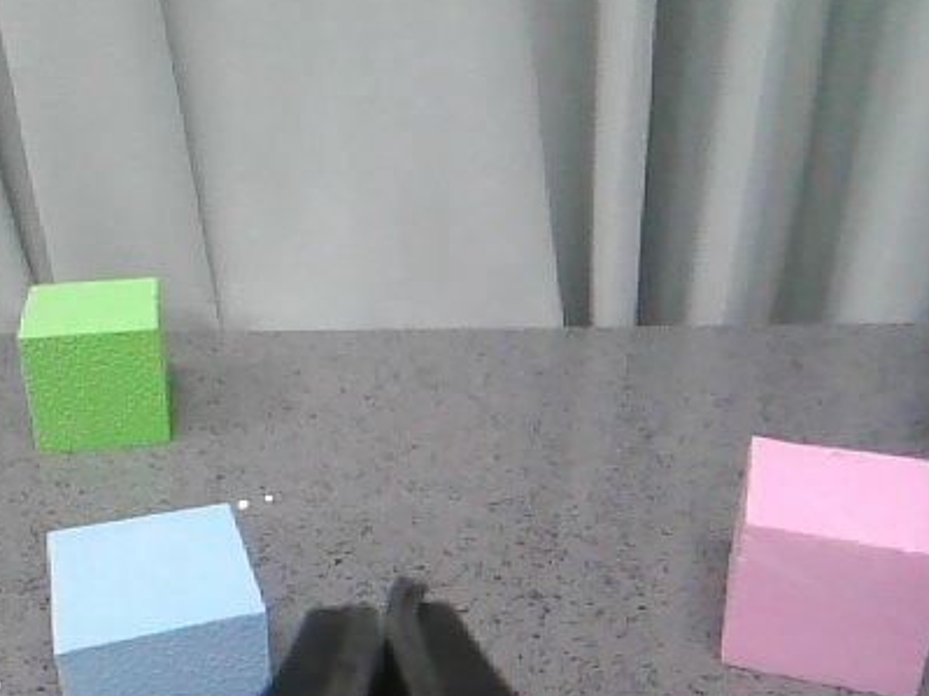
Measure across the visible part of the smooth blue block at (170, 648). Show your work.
True span: about 5.9 cm
Edge pixels: (59, 667), (266, 633)
Span in the image = sqrt((266 - 59)^2 + (667 - 633)^2) = 210 px
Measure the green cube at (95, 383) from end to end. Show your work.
True span: about 7.9 cm
Edge pixels: (86, 282), (101, 445)
Span in the image = sqrt((101 - 86)^2 + (445 - 282)^2) = 164 px
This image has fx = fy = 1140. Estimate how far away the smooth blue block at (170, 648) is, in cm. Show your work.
Distance from the camera = focal length * true span / span in the image = 1140 * 5.9 / 210 = 32.0 cm
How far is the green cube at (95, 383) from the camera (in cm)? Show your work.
Distance from the camera = focal length * true span / span in the image = 1140 * 7.9 / 164 = 54.9 cm
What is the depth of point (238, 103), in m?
0.608
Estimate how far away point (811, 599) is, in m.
0.376
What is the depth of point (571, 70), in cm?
60.9
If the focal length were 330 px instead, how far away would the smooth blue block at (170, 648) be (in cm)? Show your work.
Distance from the camera = focal length * true span / span in the image = 330 * 5.9 / 210 = 9.3 cm
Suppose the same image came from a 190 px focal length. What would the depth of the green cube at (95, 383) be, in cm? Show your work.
Distance from the camera = focal length * true span / span in the image = 190 * 7.9 / 164 = 9.2 cm
